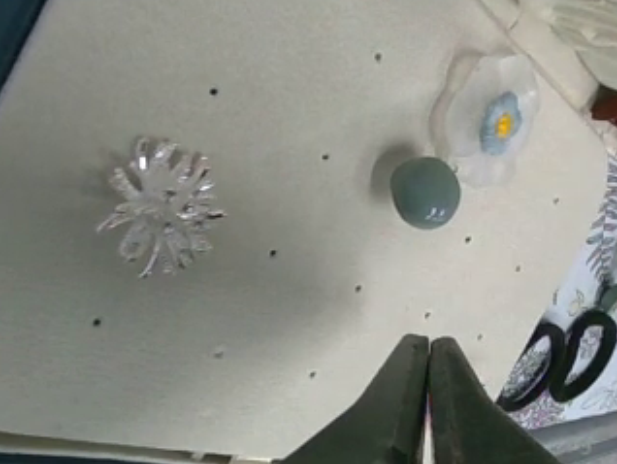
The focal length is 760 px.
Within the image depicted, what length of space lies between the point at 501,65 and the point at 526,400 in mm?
169

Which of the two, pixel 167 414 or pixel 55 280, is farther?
pixel 167 414

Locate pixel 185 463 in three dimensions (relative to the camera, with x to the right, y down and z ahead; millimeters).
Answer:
(-23, 44, 148)

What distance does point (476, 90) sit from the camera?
0.15 meters

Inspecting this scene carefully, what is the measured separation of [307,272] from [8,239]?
55 millimetres

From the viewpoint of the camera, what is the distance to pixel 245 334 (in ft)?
0.48

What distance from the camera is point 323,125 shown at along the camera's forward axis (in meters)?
0.14

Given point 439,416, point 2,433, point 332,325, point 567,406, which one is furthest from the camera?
point 567,406

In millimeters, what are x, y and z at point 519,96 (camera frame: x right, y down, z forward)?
(46, -30, 161)

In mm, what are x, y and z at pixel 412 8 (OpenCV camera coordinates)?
(19, -41, 139)

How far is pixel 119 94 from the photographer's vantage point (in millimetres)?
114

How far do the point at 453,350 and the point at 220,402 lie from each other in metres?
0.05

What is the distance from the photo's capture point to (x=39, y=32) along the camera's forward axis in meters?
0.10

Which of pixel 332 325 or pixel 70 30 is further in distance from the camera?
pixel 332 325

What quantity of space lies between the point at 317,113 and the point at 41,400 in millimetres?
65

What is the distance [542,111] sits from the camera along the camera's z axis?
17.1 cm

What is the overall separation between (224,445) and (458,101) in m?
0.08

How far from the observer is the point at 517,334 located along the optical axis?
0.20 m

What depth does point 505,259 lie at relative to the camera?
18.6 centimetres

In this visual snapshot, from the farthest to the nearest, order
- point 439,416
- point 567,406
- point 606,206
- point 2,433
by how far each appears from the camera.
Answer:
point 567,406 > point 606,206 > point 2,433 > point 439,416

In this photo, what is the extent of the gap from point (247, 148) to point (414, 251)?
0.171 feet

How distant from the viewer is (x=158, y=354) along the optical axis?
0.443 feet

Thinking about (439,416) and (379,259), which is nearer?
(439,416)
